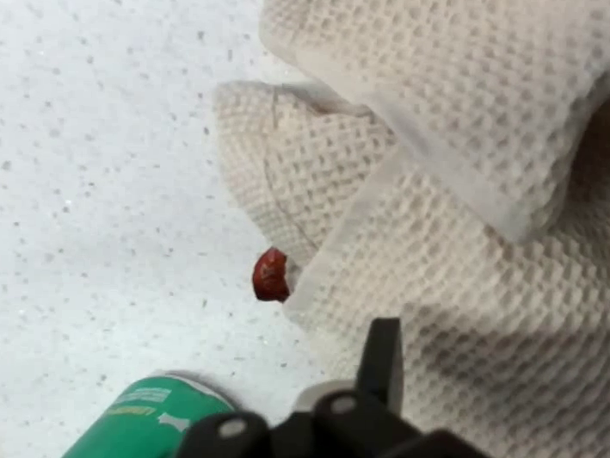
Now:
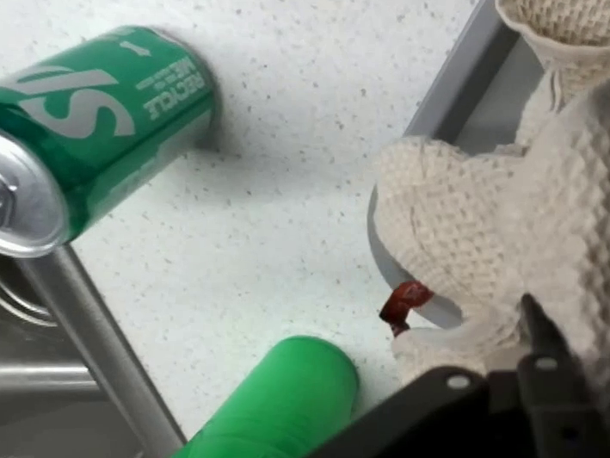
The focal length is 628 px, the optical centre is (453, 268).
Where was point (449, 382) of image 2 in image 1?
on the gripper
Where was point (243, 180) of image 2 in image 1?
out of view
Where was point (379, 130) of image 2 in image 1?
out of view
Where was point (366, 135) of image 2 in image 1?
out of view
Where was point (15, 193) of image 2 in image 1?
out of view
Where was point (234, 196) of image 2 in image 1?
out of view
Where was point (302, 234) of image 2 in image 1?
out of view
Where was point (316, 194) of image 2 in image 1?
out of view
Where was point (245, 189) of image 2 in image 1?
out of view
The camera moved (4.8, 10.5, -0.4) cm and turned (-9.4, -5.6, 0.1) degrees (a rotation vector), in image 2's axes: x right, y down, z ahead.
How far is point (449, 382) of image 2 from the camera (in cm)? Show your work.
Same point in image 1: it moves with the camera, so can't triangulate
Depth ≈ 12.0 cm
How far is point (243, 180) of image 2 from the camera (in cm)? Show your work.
Same point in image 1: out of view, so can't triangulate
Depth ≈ 31.4 cm
